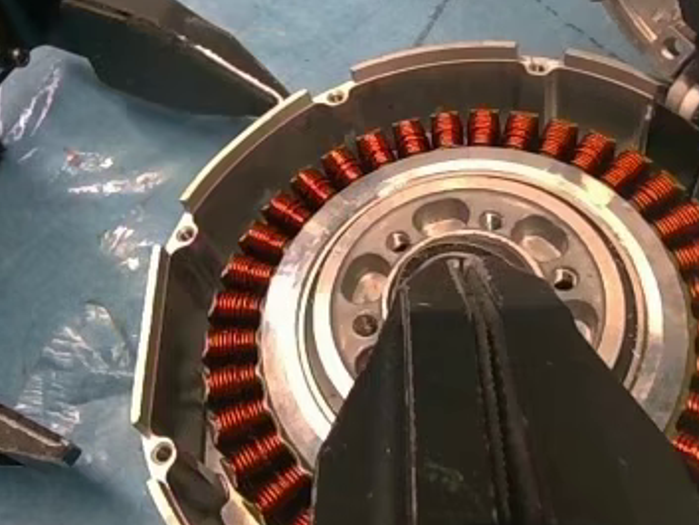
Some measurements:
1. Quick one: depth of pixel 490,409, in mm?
Somewhere near 67 mm.
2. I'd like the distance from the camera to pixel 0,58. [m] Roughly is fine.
Depth: 0.17 m.
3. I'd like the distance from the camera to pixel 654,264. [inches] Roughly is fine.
Maybe 4 in.
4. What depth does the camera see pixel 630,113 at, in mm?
Roughly 120 mm.
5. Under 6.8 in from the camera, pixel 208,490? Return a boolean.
True
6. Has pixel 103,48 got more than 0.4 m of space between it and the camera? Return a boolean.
False
